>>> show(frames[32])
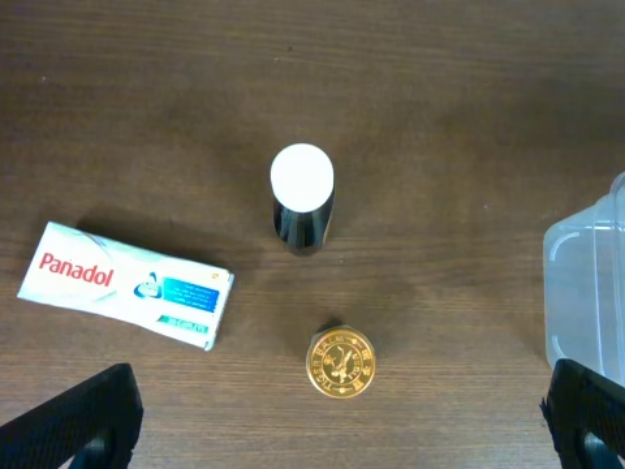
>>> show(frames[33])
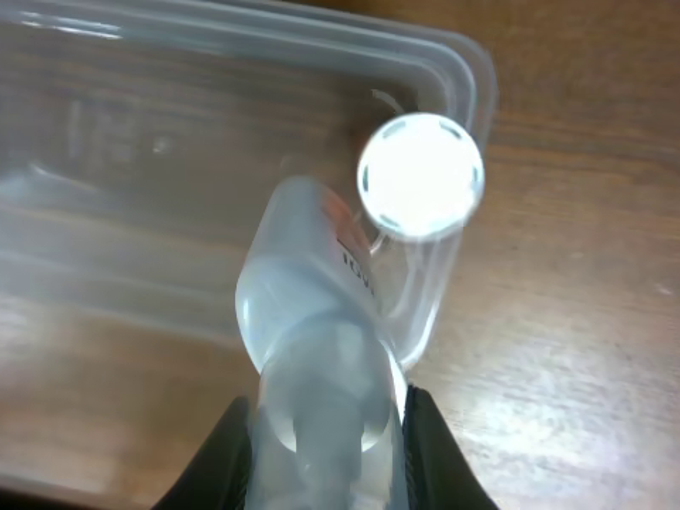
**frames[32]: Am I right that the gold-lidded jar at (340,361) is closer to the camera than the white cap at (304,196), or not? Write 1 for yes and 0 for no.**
0

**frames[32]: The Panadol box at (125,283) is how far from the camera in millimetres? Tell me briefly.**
Close to 271 mm.

